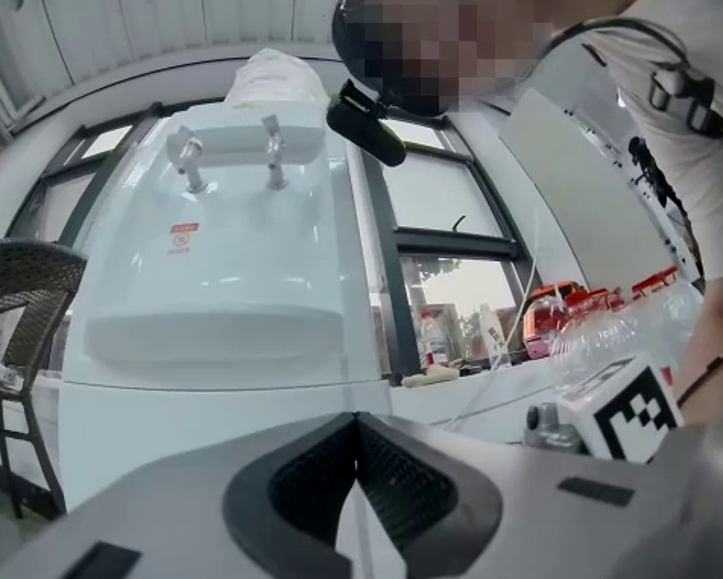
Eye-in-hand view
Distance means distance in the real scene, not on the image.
Measured point to point, the spot at pixel (406, 233) and the spot at pixel (334, 257) are 0.92 meters apart.
The spot at pixel (491, 260) has a depth from the camera of 1.28 meters.
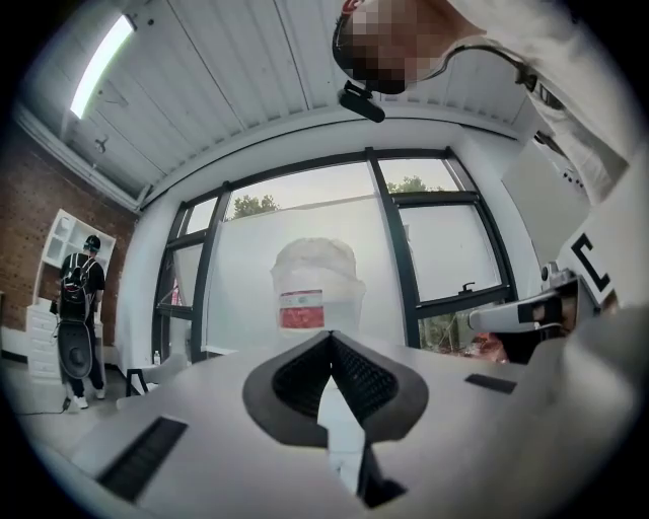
Measured point to point, the spot at pixel (239, 218) and the spot at pixel (342, 124) are 1.34 meters apart.
The spot at pixel (195, 248) has a depth from the camera of 1.44 meters.
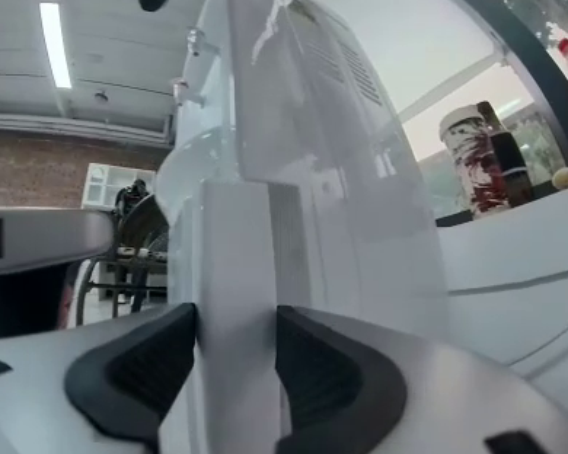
Measured point to point, the spot at pixel (181, 32) and the spot at pixel (35, 162) are 2.92 meters apart.
The spot at pixel (137, 57) has a depth from the camera of 1.79 meters.
